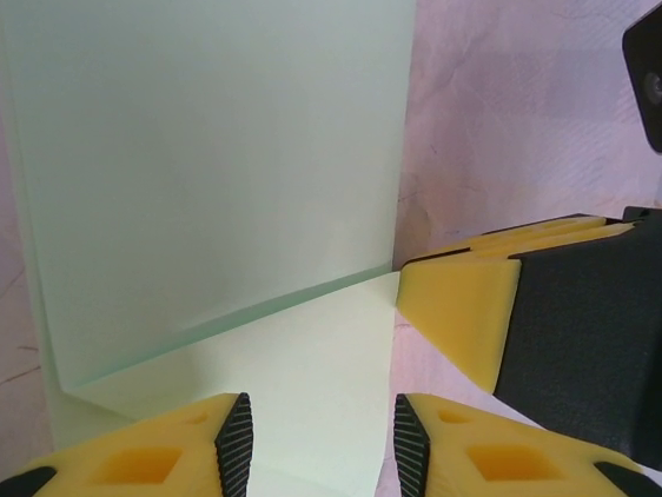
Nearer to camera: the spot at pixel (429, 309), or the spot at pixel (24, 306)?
spot at pixel (24, 306)
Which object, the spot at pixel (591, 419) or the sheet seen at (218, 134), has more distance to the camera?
spot at pixel (591, 419)
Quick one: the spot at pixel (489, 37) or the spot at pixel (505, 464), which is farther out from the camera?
spot at pixel (489, 37)
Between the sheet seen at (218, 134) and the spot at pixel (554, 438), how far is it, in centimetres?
7.8
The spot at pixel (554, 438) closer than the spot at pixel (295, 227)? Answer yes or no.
yes
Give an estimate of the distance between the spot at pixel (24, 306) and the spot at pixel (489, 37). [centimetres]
15.8
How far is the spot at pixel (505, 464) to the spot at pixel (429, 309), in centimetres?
6.3
